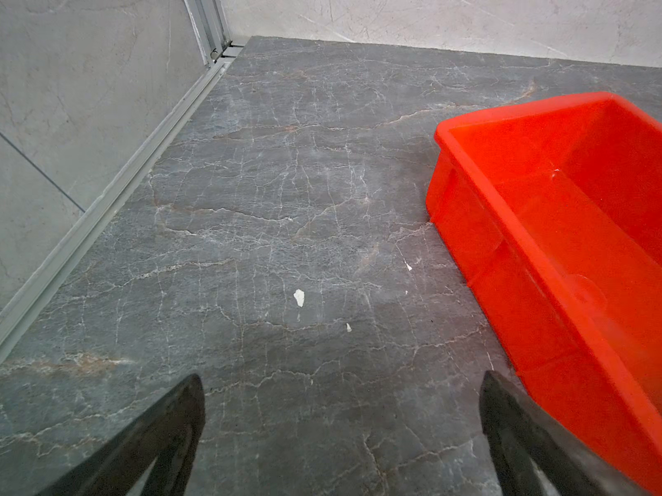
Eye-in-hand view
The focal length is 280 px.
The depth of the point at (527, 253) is 108 mm.
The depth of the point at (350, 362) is 148 mm.
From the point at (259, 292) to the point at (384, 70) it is 271 mm.
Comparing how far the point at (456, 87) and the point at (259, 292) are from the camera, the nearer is the point at (259, 292).
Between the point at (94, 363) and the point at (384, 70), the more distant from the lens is the point at (384, 70).
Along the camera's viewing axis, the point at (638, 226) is 168 mm out.
